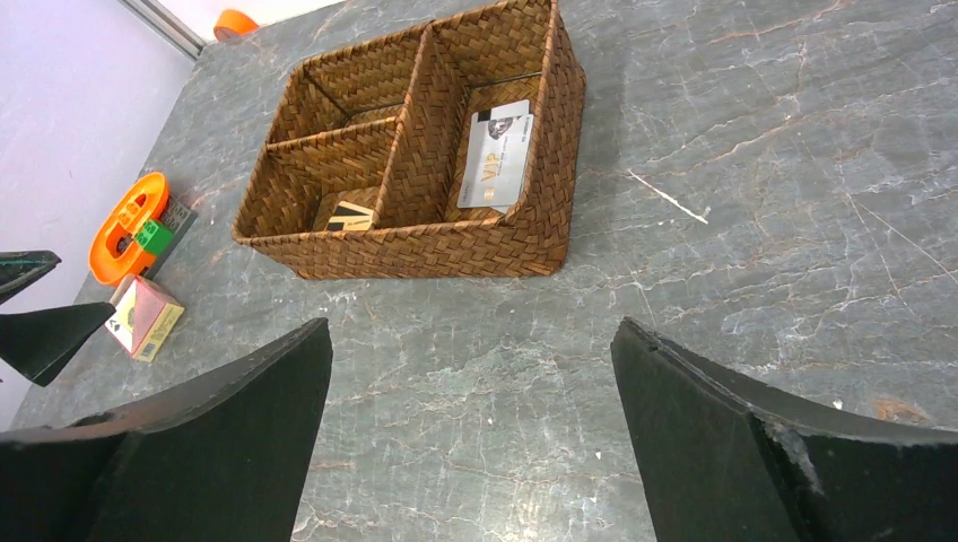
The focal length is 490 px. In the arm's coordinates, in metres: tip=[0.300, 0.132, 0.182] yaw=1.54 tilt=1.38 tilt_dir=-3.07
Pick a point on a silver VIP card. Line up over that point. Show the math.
Silver VIP card: at (496, 158)
Spot straight below the gripper: (601, 419)
Error right in the image ~ -0.059 m
Error up in the image ~ 0.208 m
Image right, in the arm's axes = (cos(yaw), sin(yaw)) = (cos(1.54), sin(1.54)) = (0.031, 1.000)
Image up, in the arm's axes = (-sin(yaw), cos(yaw)) = (-1.000, 0.031)
Move = error right * image right + error up * image up = -0.059 * (0.031, 1.000) + 0.208 * (-1.000, 0.031) = (-0.210, -0.053) m
Target = tip + move = (0.300, 0.132) + (-0.210, -0.053) = (0.090, 0.079) m
Distance to move = sqrt((-0.210)**2 + (-0.053)**2) = 0.217 m
Lined up to begin with (within 0.02 m)? 0.217 >= 0.02, so no
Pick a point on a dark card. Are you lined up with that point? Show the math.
Dark card: at (353, 218)
Spot straight below the gripper: (601, 419)
Error right in the image ~ -0.203 m
Error up in the image ~ 0.193 m
Image right, in the arm's axes = (cos(yaw), sin(yaw)) = (cos(1.54), sin(1.54)) = (0.031, 1.000)
Image up, in the arm's axes = (-sin(yaw), cos(yaw)) = (-1.000, 0.031)
Move = error right * image right + error up * image up = -0.203 * (0.031, 1.000) + 0.193 * (-1.000, 0.031) = (-0.199, -0.197) m
Target = tip + move = (0.300, 0.132) + (-0.199, -0.197) = (0.101, -0.065) m
Distance to move = sqrt((-0.199)**2 + (-0.197)**2) = 0.280 m
Lined up (within 0.02 m)? 0.280 >= 0.02, so no
